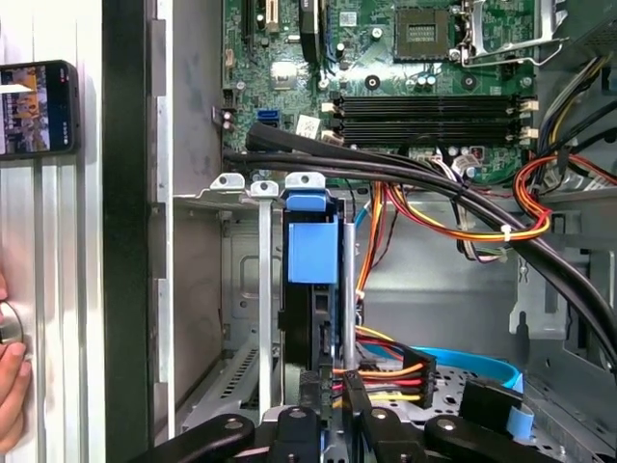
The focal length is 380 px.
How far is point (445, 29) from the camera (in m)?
0.297
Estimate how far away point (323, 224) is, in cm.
16.7
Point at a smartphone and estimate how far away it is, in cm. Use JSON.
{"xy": [40, 92], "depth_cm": 32.4}
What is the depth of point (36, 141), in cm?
32.5
